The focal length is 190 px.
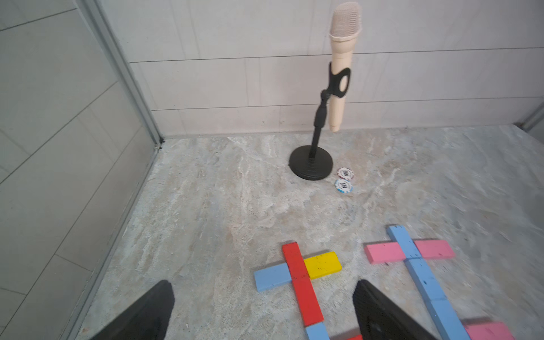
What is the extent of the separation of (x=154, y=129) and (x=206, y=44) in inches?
11.34

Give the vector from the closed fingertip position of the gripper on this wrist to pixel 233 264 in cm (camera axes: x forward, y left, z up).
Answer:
(25.6, 5.8, -10.0)

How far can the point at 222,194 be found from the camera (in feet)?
1.49

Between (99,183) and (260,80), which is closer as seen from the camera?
(99,183)

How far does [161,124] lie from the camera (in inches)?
23.87

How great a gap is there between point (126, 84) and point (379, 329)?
643 millimetres

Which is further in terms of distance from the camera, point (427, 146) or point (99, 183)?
point (427, 146)

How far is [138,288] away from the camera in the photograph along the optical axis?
329 millimetres

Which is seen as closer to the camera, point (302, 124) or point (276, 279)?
point (276, 279)

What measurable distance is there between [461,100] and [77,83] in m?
0.98

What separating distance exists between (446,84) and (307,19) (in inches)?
17.45

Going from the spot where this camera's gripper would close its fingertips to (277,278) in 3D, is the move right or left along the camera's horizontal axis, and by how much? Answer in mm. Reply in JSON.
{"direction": "right", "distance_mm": 23}

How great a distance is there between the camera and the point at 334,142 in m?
0.56

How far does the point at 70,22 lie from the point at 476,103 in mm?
1041

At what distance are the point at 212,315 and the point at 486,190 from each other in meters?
0.64

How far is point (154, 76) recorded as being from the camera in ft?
1.67

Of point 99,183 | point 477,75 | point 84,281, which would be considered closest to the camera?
point 84,281

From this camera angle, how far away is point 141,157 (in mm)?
538

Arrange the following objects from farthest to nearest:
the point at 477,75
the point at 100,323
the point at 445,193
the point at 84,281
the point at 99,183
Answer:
the point at 477,75
the point at 445,193
the point at 99,183
the point at 84,281
the point at 100,323

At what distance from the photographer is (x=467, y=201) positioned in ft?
1.39

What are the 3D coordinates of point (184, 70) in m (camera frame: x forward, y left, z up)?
(0.499, 0.209, 0.265)

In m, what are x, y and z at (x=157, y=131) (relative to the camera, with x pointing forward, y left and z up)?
(0.606, 0.340, 0.139)

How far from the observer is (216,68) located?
49.9cm

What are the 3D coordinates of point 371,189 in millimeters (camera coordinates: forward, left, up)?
(451, -255, -28)

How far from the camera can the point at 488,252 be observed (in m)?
0.35

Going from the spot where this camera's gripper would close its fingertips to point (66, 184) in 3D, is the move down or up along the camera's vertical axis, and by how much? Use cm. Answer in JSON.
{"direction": "up", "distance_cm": 3.9}

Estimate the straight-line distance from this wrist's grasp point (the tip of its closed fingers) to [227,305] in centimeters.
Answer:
26.6
